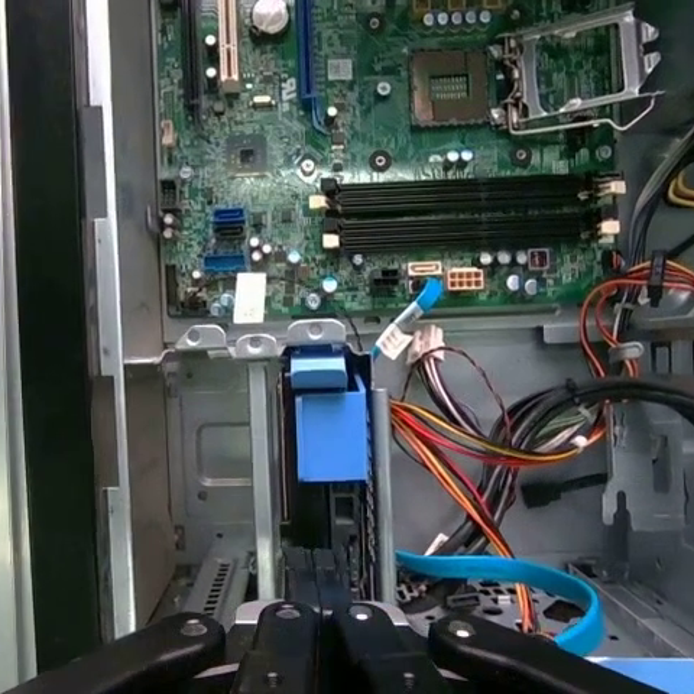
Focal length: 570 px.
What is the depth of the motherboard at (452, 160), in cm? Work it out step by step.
Actual span ≈ 24.6 cm
Edge pixels: (161, 160), (615, 160)
Apparent span = 615 − 161 = 454 px
Distance from the camera = focal length × actual span ÷ apparent span = 570 × 24.6 ÷ 454 = 30.9 cm
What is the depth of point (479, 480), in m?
0.285
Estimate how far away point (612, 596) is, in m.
0.289
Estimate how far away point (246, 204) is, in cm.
31.4
